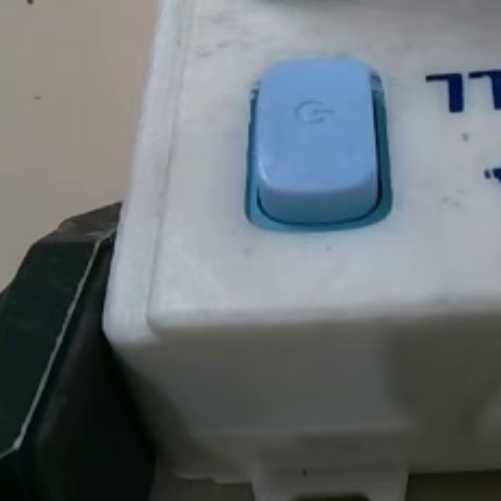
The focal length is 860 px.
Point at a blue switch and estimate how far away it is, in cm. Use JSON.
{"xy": [314, 139], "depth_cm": 7.5}
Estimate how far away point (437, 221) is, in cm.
7.3
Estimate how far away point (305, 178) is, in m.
0.07
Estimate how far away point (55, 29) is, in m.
0.14
